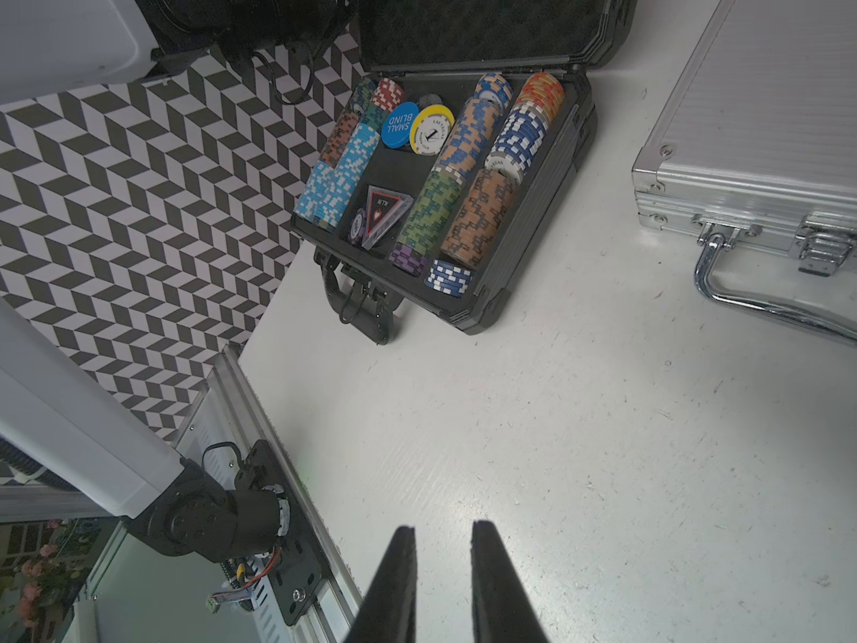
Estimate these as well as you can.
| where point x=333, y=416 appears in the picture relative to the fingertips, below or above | above |
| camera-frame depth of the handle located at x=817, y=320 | 7.7 inches |
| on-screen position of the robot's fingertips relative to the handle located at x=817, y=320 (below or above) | below |
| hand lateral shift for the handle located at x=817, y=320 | right: 8.7 inches |
